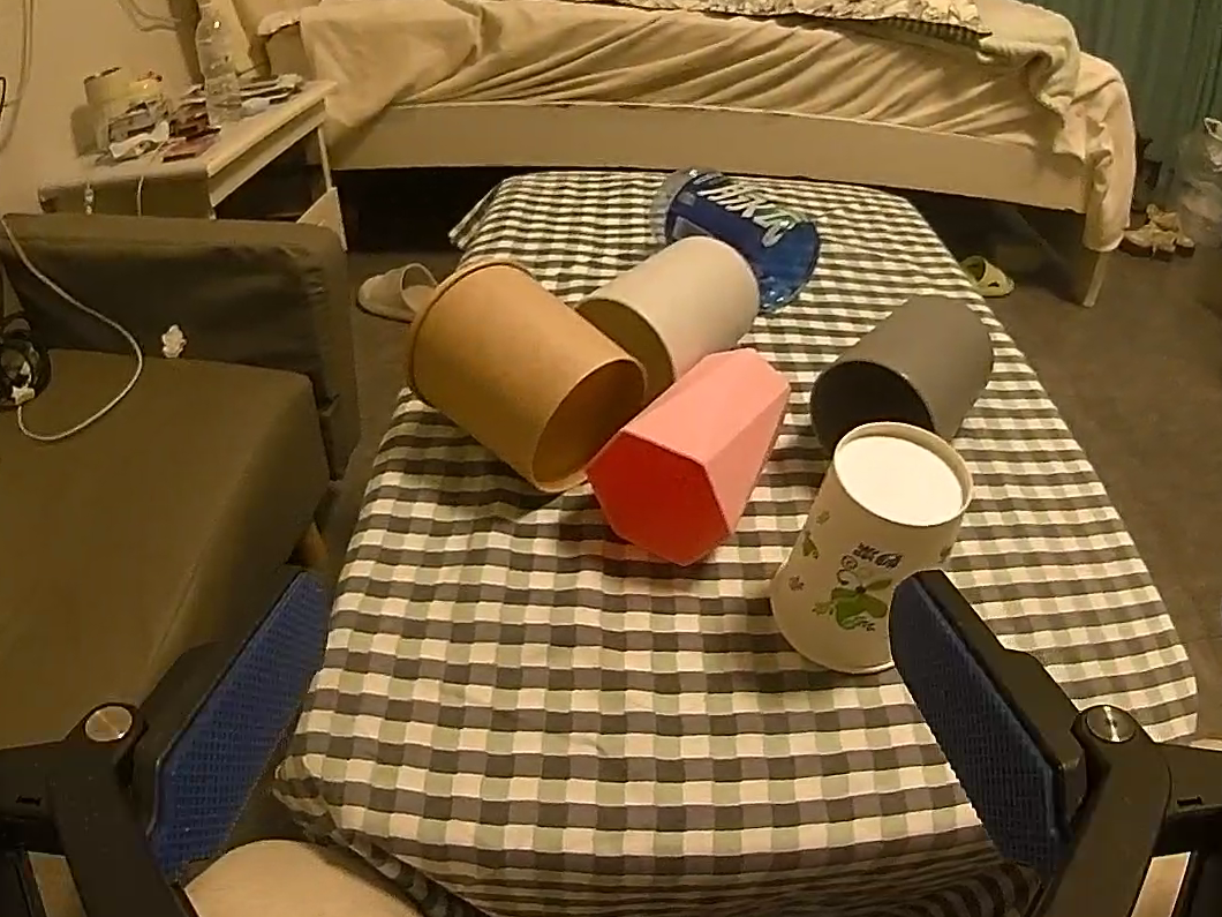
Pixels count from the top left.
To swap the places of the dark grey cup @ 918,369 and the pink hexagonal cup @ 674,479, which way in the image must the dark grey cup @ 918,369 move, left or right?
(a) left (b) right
a
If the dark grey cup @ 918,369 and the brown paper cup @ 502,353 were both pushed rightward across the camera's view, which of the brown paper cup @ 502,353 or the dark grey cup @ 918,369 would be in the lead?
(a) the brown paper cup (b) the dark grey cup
b
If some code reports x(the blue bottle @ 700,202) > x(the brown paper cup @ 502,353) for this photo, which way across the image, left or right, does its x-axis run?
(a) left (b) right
b
